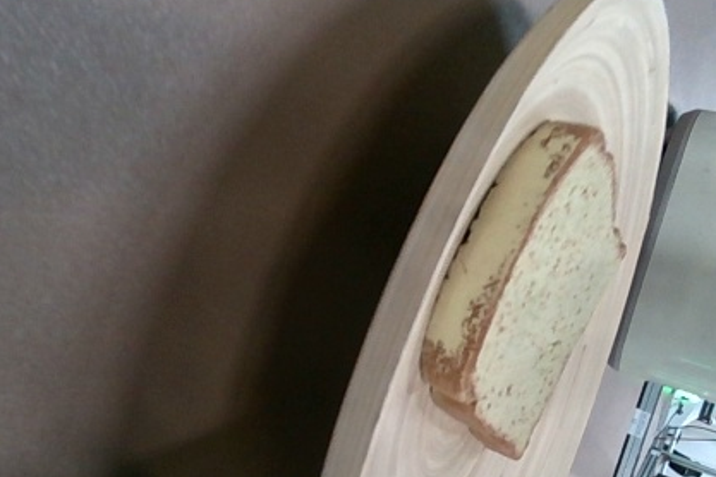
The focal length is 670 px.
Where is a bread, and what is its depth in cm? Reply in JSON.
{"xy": [536, 263], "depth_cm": 16.3}
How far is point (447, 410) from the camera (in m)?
0.178
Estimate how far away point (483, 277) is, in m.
0.150
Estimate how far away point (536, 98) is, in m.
0.158
